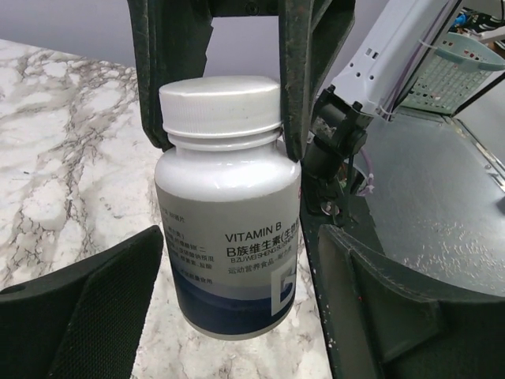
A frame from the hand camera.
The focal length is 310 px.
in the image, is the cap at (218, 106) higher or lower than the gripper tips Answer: higher
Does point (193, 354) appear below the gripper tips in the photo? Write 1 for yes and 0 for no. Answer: 1
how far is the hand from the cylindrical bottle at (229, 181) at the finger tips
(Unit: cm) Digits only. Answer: 6.5
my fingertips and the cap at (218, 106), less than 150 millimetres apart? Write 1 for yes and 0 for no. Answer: 1
